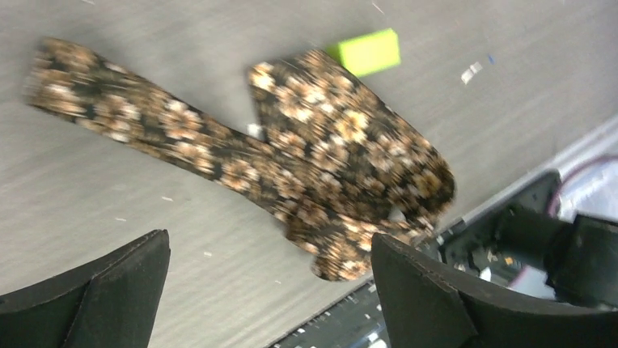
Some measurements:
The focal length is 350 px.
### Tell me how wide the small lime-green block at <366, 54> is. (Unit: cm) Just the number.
2.8

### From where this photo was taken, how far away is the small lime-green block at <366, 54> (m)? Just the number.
0.259

